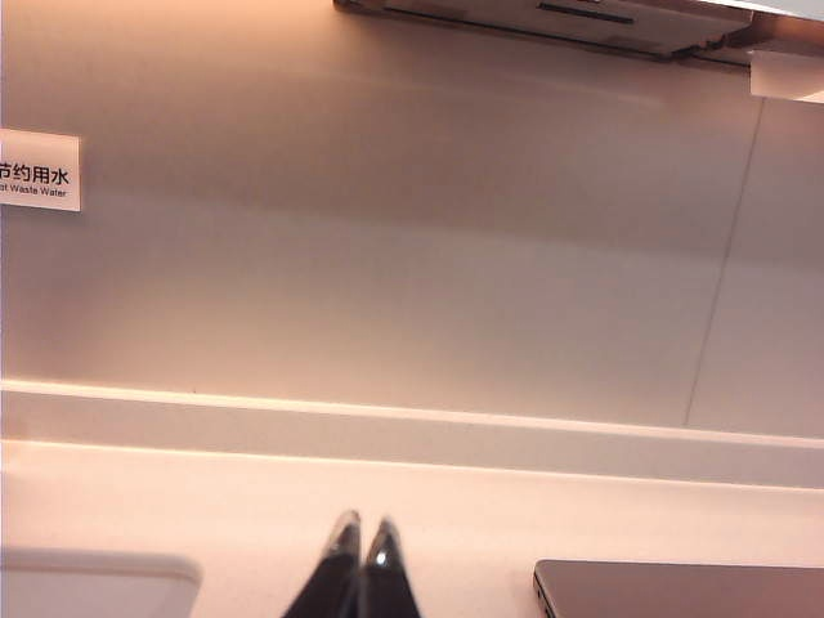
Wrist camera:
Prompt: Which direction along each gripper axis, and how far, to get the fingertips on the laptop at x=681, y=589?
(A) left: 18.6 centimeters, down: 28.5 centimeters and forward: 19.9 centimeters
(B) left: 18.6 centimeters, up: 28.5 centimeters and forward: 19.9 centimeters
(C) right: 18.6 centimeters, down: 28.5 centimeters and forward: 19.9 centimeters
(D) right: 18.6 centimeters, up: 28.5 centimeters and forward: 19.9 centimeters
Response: C

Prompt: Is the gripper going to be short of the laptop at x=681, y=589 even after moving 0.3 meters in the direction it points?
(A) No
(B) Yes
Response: A

